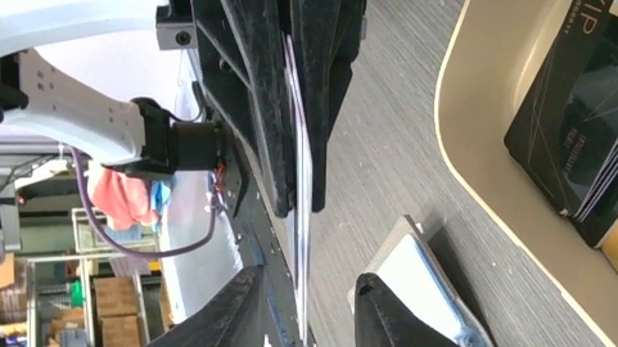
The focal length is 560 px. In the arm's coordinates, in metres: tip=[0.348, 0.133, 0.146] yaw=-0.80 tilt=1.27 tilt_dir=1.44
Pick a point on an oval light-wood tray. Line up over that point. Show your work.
Oval light-wood tray: pixel (461, 94)
Spot straight below the gripper: (576, 263)
Gap right in the picture ≈ -0.063 m
Gap up in the picture ≈ 0.071 m
Picture right, in the arm's axes = (cos(yaw), sin(yaw)) = (cos(-0.80), sin(-0.80)) = (0.697, -0.717)
Picture up, in the arm's axes = (-sin(yaw), cos(yaw)) = (0.717, 0.697)
Move = gap right × picture right + gap up × picture up = -0.063 × (0.697, -0.717) + 0.071 × (0.717, 0.697) = (0.007, 0.095) m
New position = tip + move = (0.348, 0.133) + (0.007, 0.095) = (0.355, 0.228) m
Length of the move = √(0.007² + 0.095²) = 0.095 m
Lined up to begin with (within 0.02 m)? 0.095 ≥ 0.02, so no
